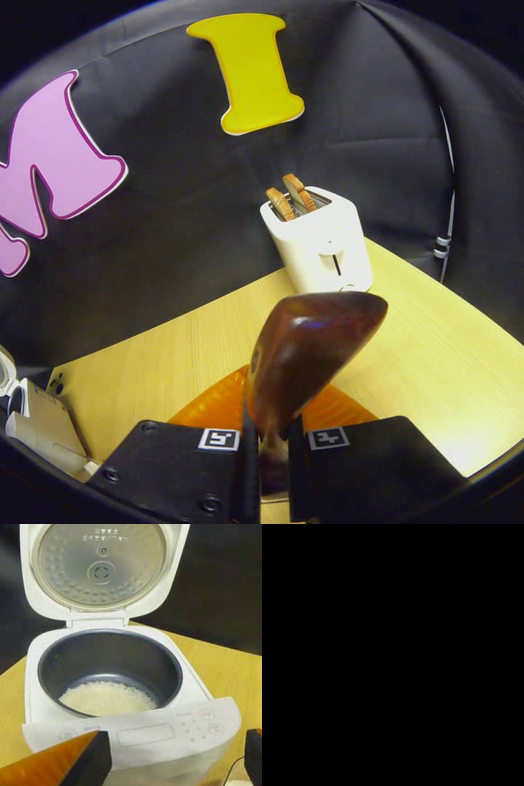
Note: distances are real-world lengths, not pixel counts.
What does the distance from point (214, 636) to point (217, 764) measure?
13.76 inches

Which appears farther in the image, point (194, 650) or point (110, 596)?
point (194, 650)

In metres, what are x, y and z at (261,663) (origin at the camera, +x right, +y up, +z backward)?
(0.318, -0.031, -0.665)

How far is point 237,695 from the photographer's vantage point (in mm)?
562

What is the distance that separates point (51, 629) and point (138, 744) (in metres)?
0.693

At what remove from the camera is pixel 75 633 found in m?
0.461

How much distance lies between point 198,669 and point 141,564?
1.006 ft

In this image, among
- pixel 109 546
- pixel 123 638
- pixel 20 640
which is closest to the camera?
pixel 109 546

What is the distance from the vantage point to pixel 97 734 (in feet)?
0.524

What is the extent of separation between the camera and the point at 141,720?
28.5 cm

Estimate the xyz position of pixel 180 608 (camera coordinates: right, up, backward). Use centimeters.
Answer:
(11.0, 11.6, -62.9)

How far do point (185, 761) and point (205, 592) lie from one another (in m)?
0.417

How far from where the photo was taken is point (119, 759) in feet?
0.815

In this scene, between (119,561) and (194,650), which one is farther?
(194,650)

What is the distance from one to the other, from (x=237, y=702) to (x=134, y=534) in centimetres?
40.6

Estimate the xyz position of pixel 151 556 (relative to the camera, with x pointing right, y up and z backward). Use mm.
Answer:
(28, 169, -416)

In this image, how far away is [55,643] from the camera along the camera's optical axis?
435 mm

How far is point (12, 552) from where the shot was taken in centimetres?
67.3

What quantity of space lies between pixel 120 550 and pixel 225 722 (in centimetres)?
29.9

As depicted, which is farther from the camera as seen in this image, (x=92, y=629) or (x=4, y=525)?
(x=4, y=525)

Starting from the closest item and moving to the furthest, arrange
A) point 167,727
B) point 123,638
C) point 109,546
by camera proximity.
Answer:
1. point 167,727
2. point 109,546
3. point 123,638

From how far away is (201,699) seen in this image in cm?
37.0

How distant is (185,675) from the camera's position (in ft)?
1.354
